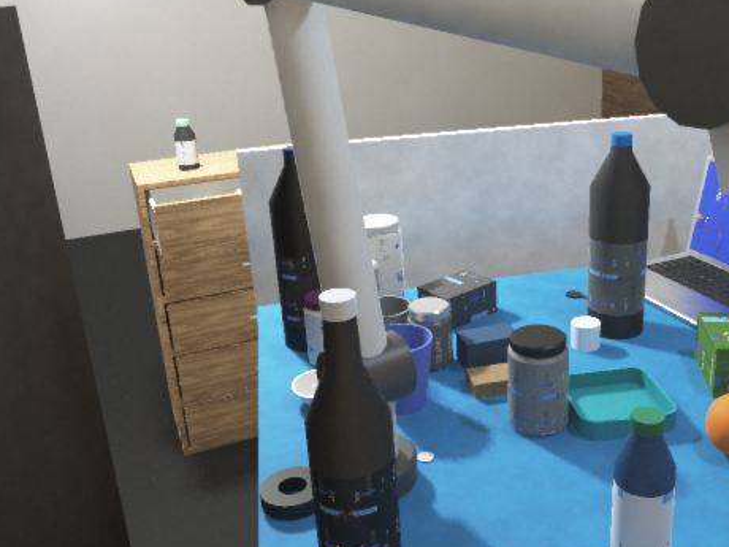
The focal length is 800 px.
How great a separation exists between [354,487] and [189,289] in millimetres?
1391

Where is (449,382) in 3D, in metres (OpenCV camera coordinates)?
(0.120, 0.154, 1.117)

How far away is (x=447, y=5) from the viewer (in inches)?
20.89

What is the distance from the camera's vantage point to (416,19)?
1.916ft

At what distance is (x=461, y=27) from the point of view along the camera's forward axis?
53.4 centimetres

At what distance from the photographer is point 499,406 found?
3.432ft

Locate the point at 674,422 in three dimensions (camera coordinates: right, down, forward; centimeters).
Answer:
(38.2, 18.4, 95.6)

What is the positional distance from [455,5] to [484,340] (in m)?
0.675

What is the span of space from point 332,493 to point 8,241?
63.7cm

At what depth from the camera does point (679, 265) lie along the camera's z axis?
1.424m

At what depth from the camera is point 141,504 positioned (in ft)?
6.461

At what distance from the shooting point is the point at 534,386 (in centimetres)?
94.2

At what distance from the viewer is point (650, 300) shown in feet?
4.258
